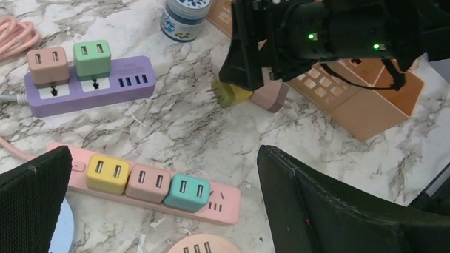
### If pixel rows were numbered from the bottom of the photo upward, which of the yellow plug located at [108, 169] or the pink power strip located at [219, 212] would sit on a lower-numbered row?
The pink power strip.

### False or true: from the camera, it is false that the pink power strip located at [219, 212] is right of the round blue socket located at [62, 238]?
False.

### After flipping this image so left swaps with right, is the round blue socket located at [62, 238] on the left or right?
Right.

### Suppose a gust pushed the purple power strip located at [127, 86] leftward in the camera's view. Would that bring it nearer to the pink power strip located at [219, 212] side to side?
No.

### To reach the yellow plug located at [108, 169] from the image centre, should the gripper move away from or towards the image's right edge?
Away from.

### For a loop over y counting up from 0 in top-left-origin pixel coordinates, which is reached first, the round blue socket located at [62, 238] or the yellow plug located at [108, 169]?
The yellow plug.

